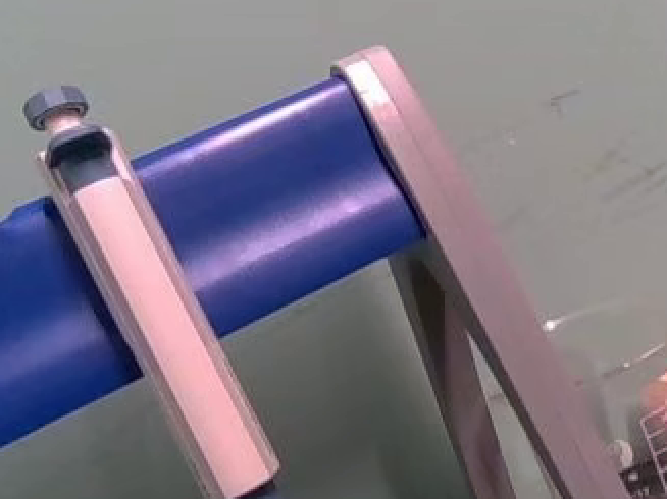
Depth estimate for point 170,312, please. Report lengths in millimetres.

About 253mm from the camera.

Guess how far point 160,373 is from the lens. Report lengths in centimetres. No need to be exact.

About 25cm.

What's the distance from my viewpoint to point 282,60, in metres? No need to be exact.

Roughly 0.48m from the viewpoint.

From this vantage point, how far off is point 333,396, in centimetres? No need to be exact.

That's 49cm.

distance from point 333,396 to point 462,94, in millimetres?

I get 206mm.

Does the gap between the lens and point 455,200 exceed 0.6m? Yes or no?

No

